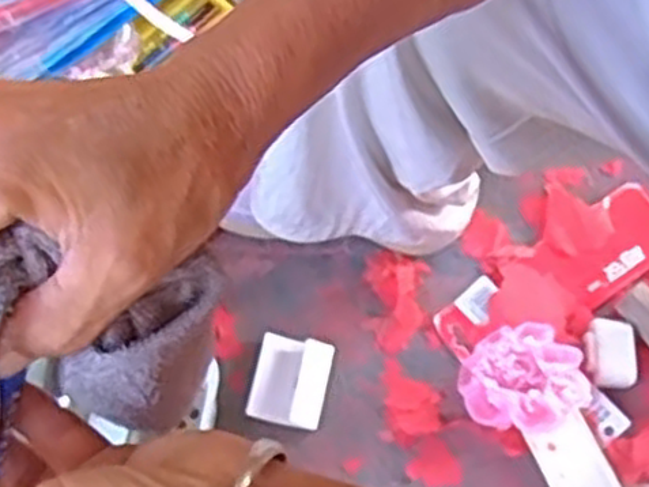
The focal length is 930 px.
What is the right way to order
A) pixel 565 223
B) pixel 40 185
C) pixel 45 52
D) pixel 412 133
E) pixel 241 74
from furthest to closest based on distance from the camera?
pixel 565 223 → pixel 45 52 → pixel 412 133 → pixel 241 74 → pixel 40 185

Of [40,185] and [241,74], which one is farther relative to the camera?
[241,74]

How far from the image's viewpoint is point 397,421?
74.8 centimetres

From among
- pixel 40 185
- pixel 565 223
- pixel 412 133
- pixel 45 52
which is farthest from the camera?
pixel 565 223

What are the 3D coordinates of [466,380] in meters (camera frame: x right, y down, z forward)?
(0.113, 0.109, 0.735)

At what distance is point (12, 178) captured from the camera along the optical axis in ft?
0.813

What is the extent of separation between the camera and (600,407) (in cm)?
74.0

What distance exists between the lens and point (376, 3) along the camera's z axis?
0.306m

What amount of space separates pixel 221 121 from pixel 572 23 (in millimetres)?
196

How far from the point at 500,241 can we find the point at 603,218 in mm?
95

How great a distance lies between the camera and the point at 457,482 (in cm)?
73.7

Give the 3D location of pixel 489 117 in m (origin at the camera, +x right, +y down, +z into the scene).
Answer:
(0.086, -0.066, 0.482)

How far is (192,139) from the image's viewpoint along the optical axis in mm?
270

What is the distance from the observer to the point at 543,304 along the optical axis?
0.781m

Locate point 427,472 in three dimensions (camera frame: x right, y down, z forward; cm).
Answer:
(8.3, 18.4, 73.9)

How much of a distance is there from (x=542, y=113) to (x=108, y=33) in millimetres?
421

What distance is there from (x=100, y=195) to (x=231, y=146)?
4.4cm

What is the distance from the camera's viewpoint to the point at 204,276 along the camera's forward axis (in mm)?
300

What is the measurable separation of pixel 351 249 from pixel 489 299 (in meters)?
0.124

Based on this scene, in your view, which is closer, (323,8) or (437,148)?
(323,8)

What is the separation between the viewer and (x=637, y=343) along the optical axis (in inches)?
29.79

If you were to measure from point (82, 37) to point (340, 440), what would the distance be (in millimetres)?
385

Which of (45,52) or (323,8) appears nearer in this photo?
(323,8)
